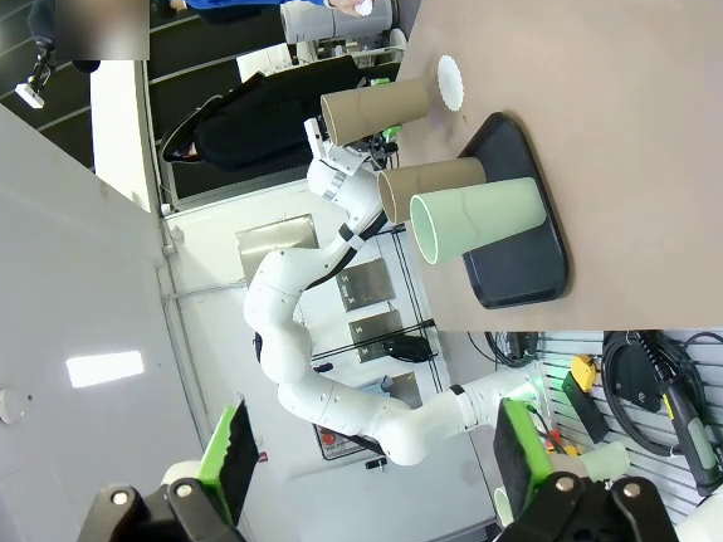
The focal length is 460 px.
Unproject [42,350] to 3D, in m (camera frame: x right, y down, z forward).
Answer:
(-1.570, 0.377, 1.851)

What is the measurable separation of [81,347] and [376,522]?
3104mm

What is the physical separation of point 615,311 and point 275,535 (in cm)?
431.5

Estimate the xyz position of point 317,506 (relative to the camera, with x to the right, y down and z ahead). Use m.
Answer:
(-0.416, 2.202, 3.912)

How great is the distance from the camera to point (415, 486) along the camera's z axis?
4028 millimetres

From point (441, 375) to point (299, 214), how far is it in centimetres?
207.2

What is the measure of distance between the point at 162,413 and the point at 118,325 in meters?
0.787

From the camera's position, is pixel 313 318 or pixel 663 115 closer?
pixel 663 115

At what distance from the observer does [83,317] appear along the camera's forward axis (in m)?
2.369

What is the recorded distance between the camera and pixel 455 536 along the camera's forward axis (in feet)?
12.841

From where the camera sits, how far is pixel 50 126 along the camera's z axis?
373.6 cm

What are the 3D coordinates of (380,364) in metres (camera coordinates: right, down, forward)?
(0.171, 0.845, 4.114)

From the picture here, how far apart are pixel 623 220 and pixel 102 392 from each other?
9.024ft

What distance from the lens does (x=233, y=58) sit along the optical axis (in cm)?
444.1

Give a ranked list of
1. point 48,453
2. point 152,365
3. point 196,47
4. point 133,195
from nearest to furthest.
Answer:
point 48,453 → point 152,365 → point 133,195 → point 196,47

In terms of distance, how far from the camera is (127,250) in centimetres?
327.5

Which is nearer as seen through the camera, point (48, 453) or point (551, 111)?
point (551, 111)

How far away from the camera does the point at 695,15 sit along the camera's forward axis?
235 millimetres

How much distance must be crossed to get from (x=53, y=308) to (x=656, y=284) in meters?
2.563

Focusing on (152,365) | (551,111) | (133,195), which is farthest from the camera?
(133,195)

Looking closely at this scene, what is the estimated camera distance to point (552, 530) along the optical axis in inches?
3.25

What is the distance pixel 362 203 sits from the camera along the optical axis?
3.077 ft

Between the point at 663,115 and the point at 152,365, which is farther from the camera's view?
the point at 152,365
